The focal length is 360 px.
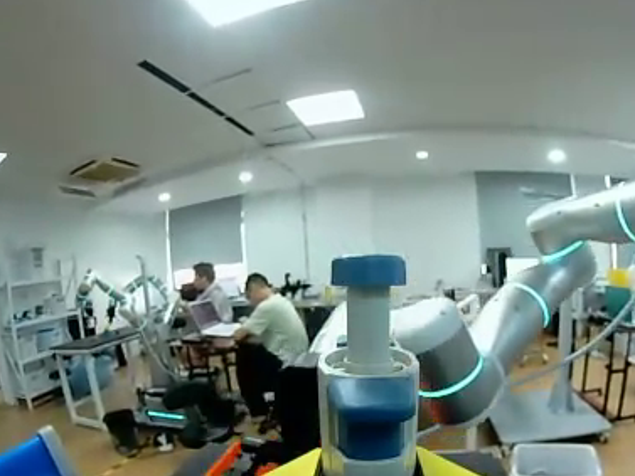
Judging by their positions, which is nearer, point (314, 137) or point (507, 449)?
point (507, 449)

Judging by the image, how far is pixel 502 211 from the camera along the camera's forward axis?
496.6cm

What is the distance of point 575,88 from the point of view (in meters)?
2.291

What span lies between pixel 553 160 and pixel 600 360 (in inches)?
110.13

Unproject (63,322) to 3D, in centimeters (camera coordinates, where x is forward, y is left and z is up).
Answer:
(402.9, 364.2, -91.9)

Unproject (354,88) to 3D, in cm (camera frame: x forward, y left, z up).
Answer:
(283.8, -27.0, 128.5)

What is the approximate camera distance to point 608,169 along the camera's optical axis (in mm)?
4047

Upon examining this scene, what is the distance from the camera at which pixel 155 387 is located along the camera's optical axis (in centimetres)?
265.8

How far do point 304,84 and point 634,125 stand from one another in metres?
3.384

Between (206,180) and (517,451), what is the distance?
480.9 cm

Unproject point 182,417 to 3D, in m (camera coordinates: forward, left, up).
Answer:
(2.335, 1.074, -1.298)

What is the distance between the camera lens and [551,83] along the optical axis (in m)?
2.331

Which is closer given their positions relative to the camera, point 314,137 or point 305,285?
point 314,137

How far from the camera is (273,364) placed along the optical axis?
2.396 metres

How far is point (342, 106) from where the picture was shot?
311.1 cm

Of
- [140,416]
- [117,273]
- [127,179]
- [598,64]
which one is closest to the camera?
[598,64]

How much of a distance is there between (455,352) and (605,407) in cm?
230.6

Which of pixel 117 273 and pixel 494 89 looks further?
pixel 117 273

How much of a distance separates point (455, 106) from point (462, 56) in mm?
935

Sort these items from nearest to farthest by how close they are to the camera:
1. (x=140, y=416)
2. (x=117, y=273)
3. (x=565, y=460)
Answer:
(x=565, y=460)
(x=140, y=416)
(x=117, y=273)

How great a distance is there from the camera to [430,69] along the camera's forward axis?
2.480 metres

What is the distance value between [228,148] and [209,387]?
2.863 metres

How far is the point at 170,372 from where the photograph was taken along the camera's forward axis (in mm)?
2687
